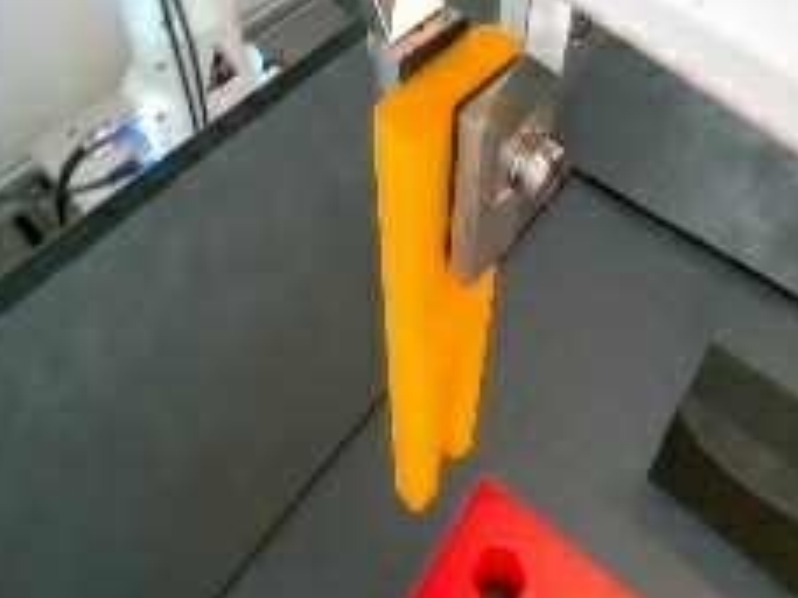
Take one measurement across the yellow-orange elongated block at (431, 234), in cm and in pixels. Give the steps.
Real span ≈ 14.5 cm
Endpoints: (406, 497), (449, 51)
Span in pixels = √((449 - 406)² + (497 - 51)²) = 448 px
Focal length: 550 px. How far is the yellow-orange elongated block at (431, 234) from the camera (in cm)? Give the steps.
Depth = focal length · real span / span in pixels = 550 · 14.5 / 448 = 17.8 cm
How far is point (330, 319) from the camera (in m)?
0.47
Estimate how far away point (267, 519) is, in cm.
43.5
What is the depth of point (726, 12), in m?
0.07
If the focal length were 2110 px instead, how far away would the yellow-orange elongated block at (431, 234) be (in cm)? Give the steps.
Depth = focal length · real span / span in pixels = 2110 · 14.5 / 448 = 68.3 cm
